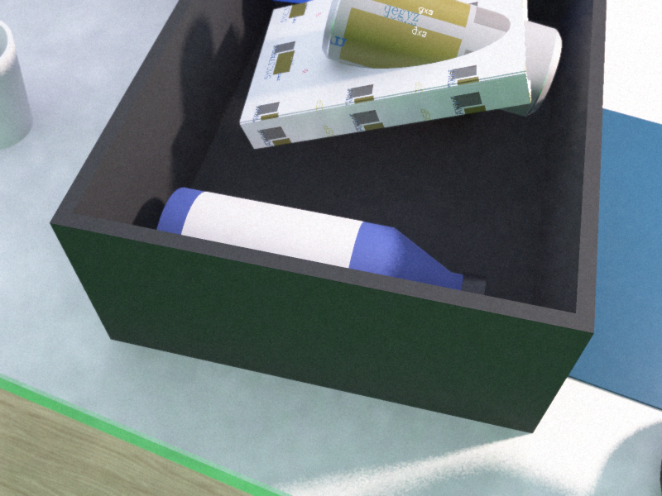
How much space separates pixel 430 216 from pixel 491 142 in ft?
0.283

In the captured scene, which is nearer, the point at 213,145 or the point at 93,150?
the point at 93,150

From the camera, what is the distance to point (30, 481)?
1.016 meters

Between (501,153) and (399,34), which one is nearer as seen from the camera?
(399,34)

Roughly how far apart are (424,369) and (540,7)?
376 millimetres

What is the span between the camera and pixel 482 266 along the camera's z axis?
48.2cm

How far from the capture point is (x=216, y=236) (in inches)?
16.46

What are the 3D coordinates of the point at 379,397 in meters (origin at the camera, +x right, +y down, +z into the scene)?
(0.028, 0.088, 0.429)

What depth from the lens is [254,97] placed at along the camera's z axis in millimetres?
460

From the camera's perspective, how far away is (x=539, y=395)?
38.0 centimetres

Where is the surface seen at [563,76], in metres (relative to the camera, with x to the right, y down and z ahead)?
(0.167, -0.123, 0.525)

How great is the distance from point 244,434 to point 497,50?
260 millimetres

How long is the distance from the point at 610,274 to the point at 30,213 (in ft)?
1.303

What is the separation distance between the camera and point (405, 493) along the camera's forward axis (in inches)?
15.72

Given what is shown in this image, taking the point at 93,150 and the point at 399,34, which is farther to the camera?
the point at 399,34

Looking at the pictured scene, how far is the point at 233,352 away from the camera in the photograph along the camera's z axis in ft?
1.400

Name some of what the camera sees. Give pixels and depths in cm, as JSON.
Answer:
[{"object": "book", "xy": [368, 96], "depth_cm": 42.2}]

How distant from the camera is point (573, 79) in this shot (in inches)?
18.62
